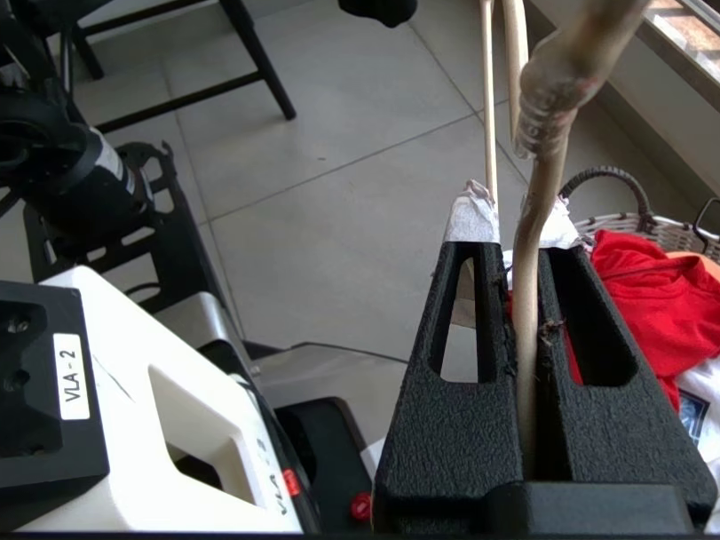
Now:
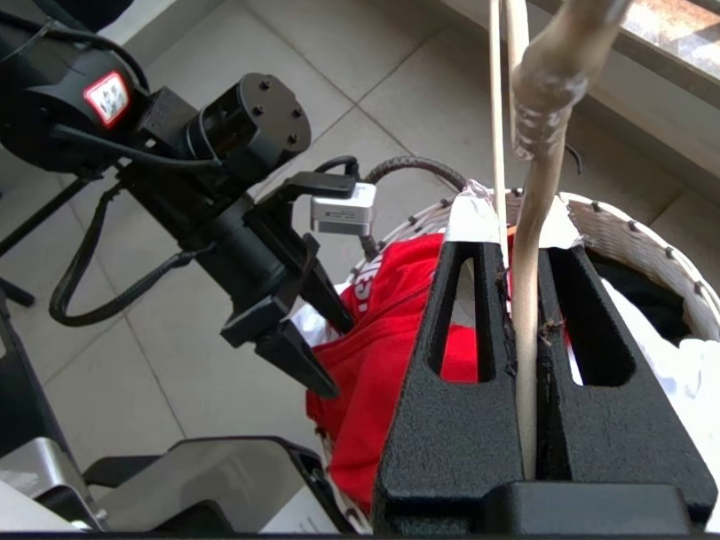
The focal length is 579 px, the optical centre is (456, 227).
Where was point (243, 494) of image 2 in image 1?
[375, 401]
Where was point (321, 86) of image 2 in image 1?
[445, 86]
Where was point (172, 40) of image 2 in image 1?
out of view
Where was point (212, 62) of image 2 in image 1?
[343, 30]
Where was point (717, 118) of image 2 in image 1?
out of view
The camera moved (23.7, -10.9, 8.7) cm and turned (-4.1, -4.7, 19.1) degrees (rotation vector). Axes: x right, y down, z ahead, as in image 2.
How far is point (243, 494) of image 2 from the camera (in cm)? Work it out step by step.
Same point in image 1: (375, 401)
Lens distortion: small
Without the rotation = (375, 401) rotated by (4.1, 4.7, -19.1) degrees = (476, 365)
Shift in x = 476 − 243 = 233 px
Pixels from centre = 476 − 456 = 20 px
Depth = (focal length × move right − pixels from centre × move ahead) ÷ shift = (579 × 23.7 − 20 × 8.7) ÷ 233 = (13722.3 − 174) ÷ 233 = 13548.3 ÷ 233 = 58.1 cm
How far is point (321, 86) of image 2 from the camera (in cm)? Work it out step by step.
Same point in image 1: (445, 86)
Lens distortion: small
Without the rotation = (445, 86) rotated by (4.1, 4.7, -19.1) degrees = (439, 46)
Shift in x = 439 − 321 = 118 px
Pixels from centre = 439 − 456 = -17 px
Depth = (focal length × move right − pixels from centre × move ahead) ÷ shift = (579 × 23.7 − (-17) × 8.7) ÷ 118 = (13722.3 − (-147.9)) ÷ 118 = 13870.2 ÷ 118 = 117.5 cm
